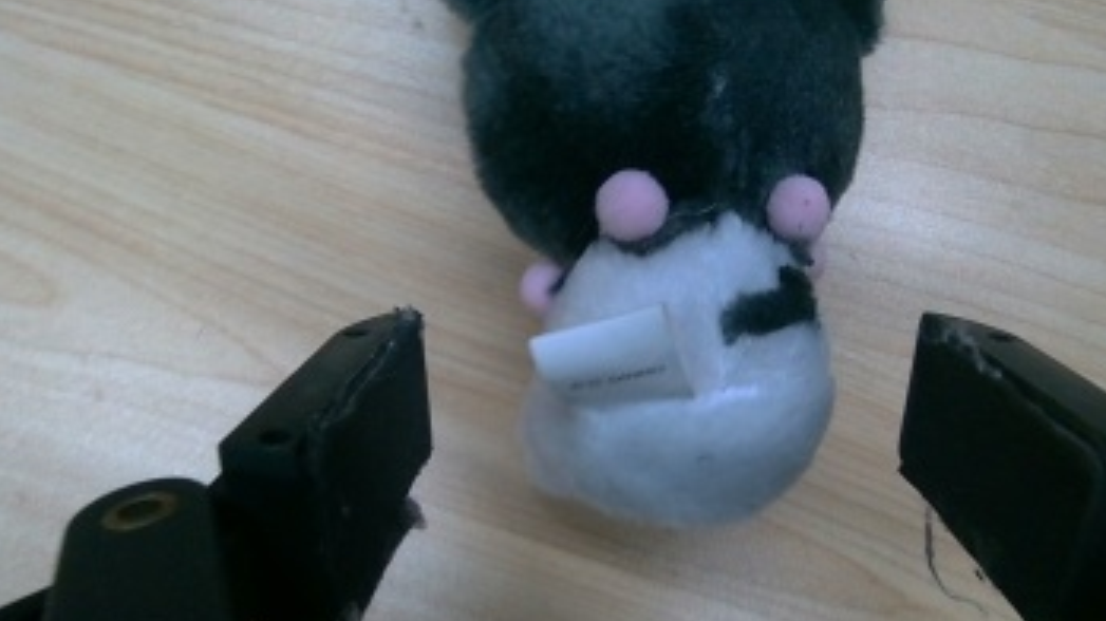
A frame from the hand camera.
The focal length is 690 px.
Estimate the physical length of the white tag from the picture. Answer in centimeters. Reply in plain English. Around 1.8 centimeters long.
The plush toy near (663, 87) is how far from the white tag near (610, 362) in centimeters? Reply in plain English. I get 4.2 centimeters.
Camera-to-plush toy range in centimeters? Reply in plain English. Depth: 10.0 centimeters.
